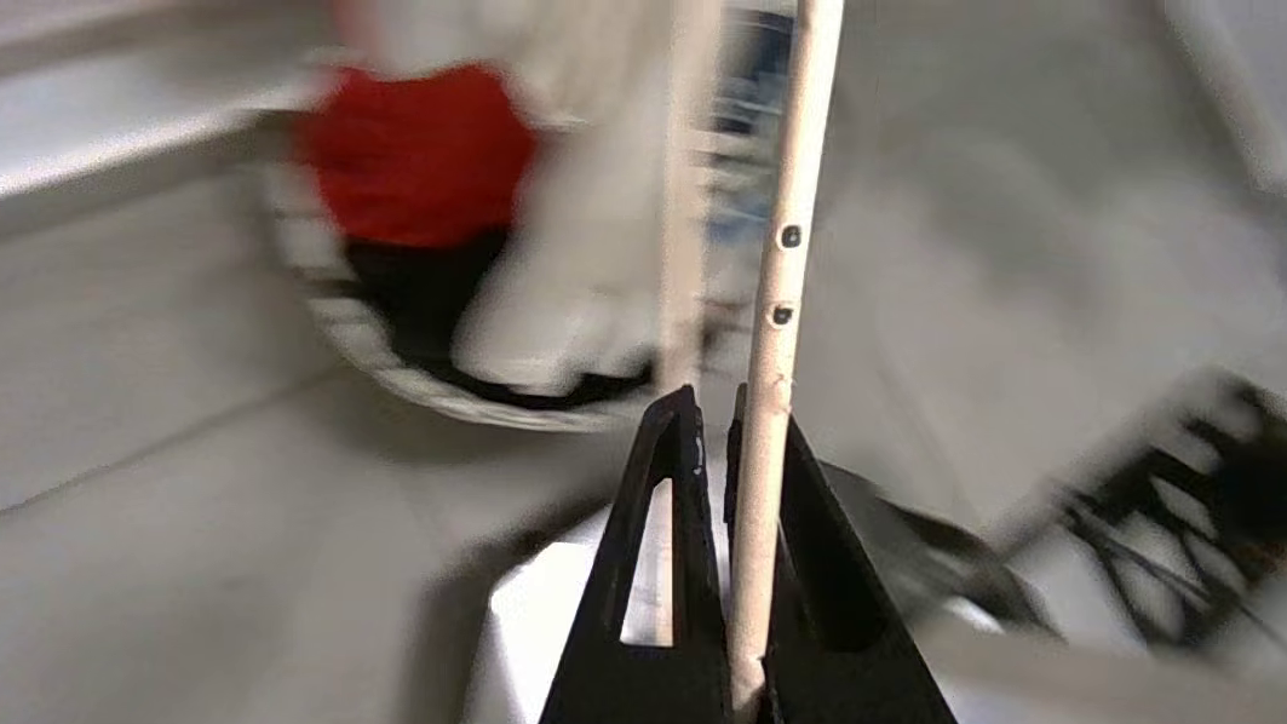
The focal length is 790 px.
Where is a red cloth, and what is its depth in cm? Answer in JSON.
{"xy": [414, 147], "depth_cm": 54.3}
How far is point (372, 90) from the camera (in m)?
0.538
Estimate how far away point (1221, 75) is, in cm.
121.6
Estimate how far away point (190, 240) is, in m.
0.799
